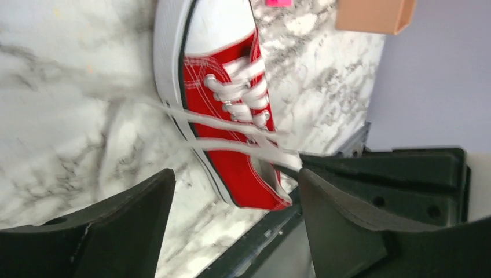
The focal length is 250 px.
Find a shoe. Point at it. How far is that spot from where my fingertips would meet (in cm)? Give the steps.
Where the fingertips would meet: at (235, 174), depth ~ 14.9 cm
Shoe: at (208, 62), depth ~ 17.2 cm
Ahead = object depth - fingertip depth = 17.2 - 14.9 = 2.3 cm
Right of the fingertips ~ -2.0 cm
Down from the fingertips ~ -7.4 cm
Total distance = sqrt(ahead**2 + right**2 + down**2) = sqrt(2.3**2 + (-2.0)**2 + (-7.4)**2) = 8.0 cm
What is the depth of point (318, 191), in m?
0.109
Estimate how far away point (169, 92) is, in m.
0.181
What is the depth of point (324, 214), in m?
0.101
